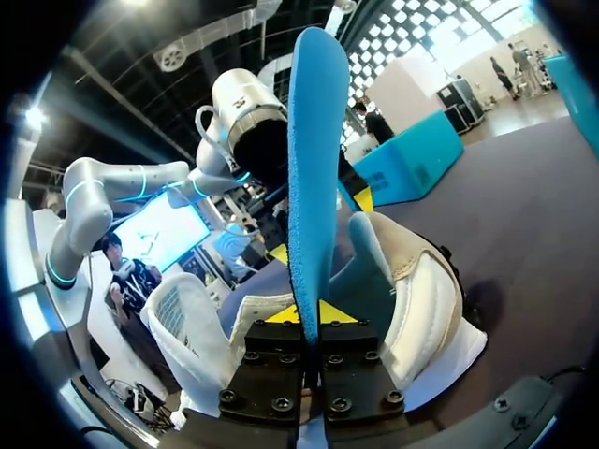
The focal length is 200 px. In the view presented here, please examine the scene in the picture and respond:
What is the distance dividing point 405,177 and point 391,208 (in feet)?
0.33

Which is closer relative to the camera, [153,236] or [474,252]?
[474,252]

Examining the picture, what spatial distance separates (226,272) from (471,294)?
14.982 ft

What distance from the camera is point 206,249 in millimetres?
4000

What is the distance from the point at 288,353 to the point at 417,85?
619.5 centimetres

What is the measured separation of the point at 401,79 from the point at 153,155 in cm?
761.9

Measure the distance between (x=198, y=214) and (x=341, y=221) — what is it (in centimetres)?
158.1

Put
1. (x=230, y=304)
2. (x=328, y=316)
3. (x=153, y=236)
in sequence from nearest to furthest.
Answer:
(x=328, y=316) < (x=230, y=304) < (x=153, y=236)

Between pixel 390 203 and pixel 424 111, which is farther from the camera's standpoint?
pixel 424 111

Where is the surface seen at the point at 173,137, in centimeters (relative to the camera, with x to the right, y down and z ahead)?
(-460.0, -307.5, 476.7)

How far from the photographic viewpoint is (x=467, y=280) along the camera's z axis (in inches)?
5.56

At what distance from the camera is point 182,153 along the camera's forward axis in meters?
5.36

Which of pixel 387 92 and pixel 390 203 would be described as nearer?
pixel 390 203

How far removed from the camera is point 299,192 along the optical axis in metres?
0.09

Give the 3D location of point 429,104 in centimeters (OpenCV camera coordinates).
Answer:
(320.1, -346.5, 389.8)

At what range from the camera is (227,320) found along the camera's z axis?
49.8 centimetres

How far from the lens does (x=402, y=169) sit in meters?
0.38

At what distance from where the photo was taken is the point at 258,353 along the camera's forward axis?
69 mm

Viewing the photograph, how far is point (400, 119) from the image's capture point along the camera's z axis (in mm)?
4907

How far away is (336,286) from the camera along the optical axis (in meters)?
0.13

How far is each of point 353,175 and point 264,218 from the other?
0.11 m

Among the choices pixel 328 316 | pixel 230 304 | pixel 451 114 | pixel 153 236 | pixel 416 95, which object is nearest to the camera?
pixel 328 316

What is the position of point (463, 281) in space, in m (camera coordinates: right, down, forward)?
(0.145, 0.049, 0.144)
